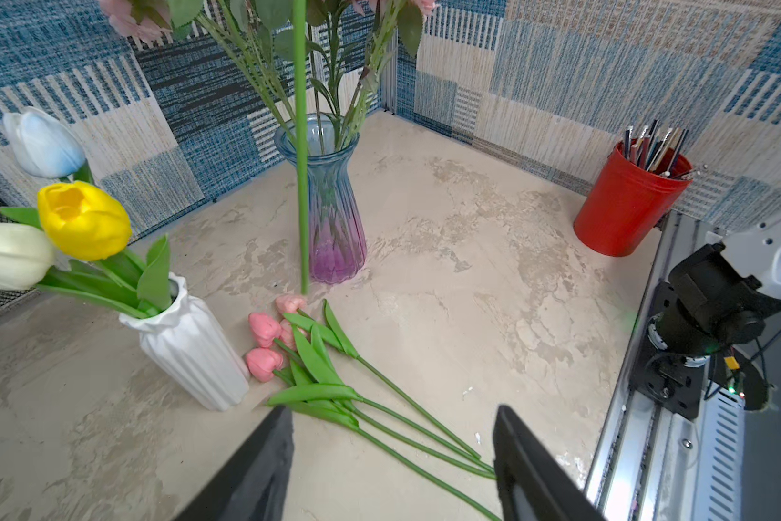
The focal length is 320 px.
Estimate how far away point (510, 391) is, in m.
0.405
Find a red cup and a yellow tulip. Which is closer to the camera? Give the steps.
Red cup: at (631, 196), depth ≈ 48.8 cm
Yellow tulip: at (84, 220), depth ≈ 14.9 cm
Depths: 14.9 < 48.8
Closer to the camera: yellow tulip
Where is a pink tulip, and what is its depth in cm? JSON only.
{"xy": [262, 359], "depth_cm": 38.9}
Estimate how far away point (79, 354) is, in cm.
42.7
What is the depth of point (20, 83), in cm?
39.7
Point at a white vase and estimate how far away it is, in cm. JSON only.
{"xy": [183, 339], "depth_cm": 28.2}
